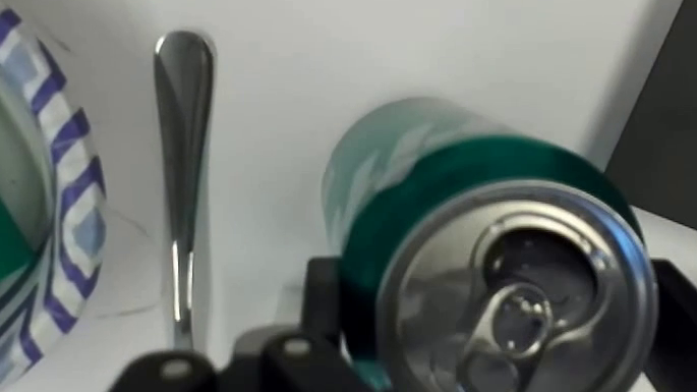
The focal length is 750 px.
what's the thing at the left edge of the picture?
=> a patterned bowl or plate
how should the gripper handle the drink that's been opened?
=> keep it upright and grip it gently so it doesn't spill or get crushed.
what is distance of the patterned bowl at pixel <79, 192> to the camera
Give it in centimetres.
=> 20.8 centimeters
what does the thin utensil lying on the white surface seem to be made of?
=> it looks like shiny metal, probably stainless steel.
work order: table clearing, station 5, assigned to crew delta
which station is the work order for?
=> station 5
